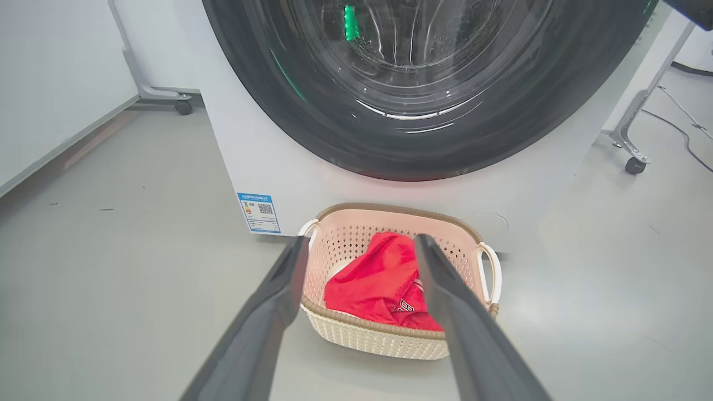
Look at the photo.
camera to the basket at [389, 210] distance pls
48.4 cm
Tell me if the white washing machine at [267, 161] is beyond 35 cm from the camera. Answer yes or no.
Yes
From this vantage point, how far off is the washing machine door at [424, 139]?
37.8 cm
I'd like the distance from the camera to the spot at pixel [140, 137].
79.4 cm
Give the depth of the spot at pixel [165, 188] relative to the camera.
63.7 cm
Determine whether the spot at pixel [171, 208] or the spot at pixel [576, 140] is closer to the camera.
The spot at pixel [576, 140]
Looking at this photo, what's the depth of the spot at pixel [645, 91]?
85.8 cm
